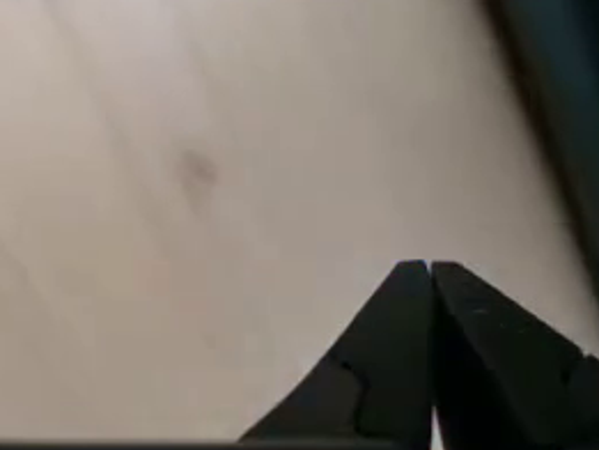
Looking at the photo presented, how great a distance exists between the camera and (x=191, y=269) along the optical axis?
122 millimetres

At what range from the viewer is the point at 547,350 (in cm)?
7.6

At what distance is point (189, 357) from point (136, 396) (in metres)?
0.011

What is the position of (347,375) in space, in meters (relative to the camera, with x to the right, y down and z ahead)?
(0.005, 0.014, 0.071)

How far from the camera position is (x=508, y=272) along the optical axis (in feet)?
0.418

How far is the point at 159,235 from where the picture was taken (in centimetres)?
12.0

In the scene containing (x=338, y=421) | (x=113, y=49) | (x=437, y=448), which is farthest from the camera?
(x=437, y=448)

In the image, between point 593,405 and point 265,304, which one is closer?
point 593,405

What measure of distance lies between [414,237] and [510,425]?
58 mm

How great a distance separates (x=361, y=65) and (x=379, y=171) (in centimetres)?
1.7

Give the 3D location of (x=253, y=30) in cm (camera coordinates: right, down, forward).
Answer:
(-0.7, -3.0, 11.3)

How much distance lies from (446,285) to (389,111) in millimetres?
35

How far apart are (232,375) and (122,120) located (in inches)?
1.80

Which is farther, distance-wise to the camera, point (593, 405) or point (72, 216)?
point (72, 216)

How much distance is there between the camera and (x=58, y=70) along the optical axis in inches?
4.42

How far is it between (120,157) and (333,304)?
42 mm

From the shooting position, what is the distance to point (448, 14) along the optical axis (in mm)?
115

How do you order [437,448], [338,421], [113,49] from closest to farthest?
[338,421]
[113,49]
[437,448]

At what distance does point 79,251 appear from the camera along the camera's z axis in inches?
4.72

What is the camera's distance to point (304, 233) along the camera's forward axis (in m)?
0.122

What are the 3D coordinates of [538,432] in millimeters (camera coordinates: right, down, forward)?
(20, 17, 63)

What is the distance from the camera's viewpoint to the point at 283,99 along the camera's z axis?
0.116m
